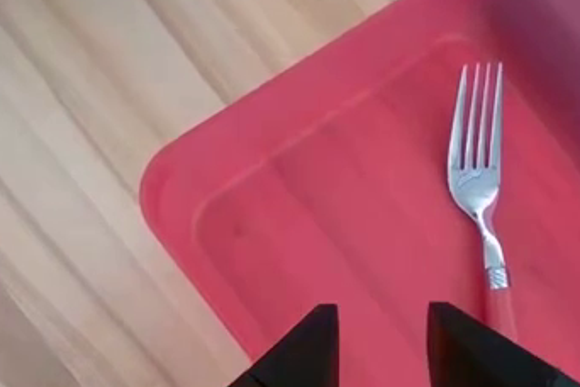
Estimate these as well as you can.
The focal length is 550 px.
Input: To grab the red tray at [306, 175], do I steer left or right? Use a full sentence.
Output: From the hand's current position, the red tray at [306, 175] is to the left.
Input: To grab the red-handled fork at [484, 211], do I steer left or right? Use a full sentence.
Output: From the hand's current position, the red-handled fork at [484, 211] is to the right.
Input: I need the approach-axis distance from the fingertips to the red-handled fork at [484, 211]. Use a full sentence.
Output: The forward offset of the red-handled fork at [484, 211] from the gripper's fingertips along the gripper's pointing direction is 0.141 m.
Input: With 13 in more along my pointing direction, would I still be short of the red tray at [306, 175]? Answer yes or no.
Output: no
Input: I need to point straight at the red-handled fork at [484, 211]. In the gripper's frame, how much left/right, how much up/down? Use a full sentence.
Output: The in-plane displacement from the gripper axis to the red-handled fork at [484, 211] amounts to 0.056 m right and 0.025 m down.
